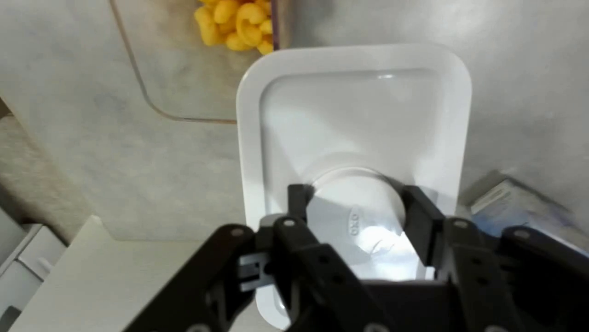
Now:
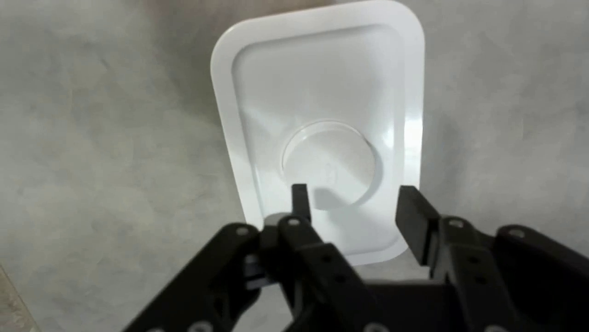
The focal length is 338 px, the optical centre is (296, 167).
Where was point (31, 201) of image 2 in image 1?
[41, 76]
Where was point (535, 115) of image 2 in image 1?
out of view
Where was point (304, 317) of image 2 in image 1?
on the gripper
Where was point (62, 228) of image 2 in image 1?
[72, 103]
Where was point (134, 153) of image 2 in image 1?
[112, 24]
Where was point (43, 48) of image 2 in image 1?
out of view
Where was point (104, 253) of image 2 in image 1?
[112, 127]
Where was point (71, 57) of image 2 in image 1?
out of view
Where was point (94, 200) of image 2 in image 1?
[91, 75]
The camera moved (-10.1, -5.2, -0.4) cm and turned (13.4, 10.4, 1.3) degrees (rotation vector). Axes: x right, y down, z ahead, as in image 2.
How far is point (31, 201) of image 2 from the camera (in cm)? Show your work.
Same point in image 1: (41, 76)
Lens distortion: small
With the camera's turn undone = (41, 76) rotated by (-13.4, -10.4, -1.3) degrees = (-61, 156)
Disparity in x = -61 - 31 = -92 px
Pixels from centre = -61 - 296 = -357 px
Depth = (focal length * move right - pixels from centre * move ahead) / disparity = (338 * (-10.1) - (-357) * (-0.4)) / (-92) = (-3413.8 - 142.8) / (-92) = -3556.6 / (-92) = 38.7 cm
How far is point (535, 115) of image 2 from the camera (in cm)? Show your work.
Same point in image 1: out of view, so can't triangulate
Estimated depth ≈ 35.5 cm
